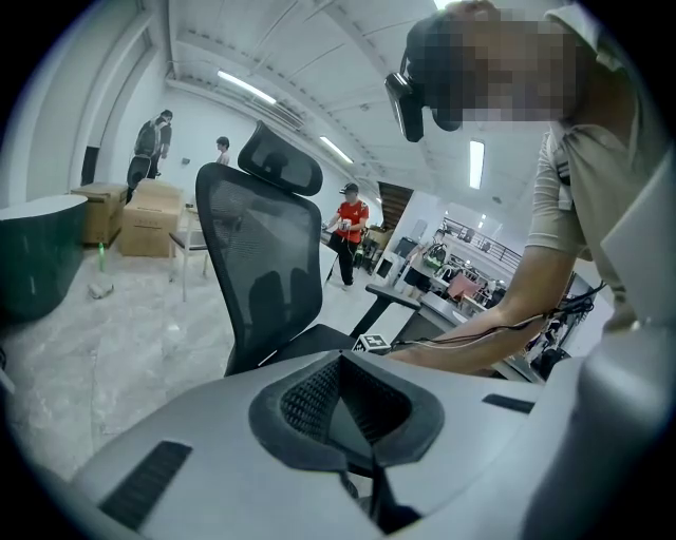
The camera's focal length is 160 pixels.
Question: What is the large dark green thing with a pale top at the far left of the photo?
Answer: A rounded table or counter

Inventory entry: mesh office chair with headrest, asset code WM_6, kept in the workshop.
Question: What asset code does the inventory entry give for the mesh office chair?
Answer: WM_6

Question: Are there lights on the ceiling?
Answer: Yes, there are long lights on the ceiling.

Question: Estimate the camera's range to the chair located at (259, 265).
Answer: 41 centimeters

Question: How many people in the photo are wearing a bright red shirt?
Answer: One person is wearing a bright red shirt.

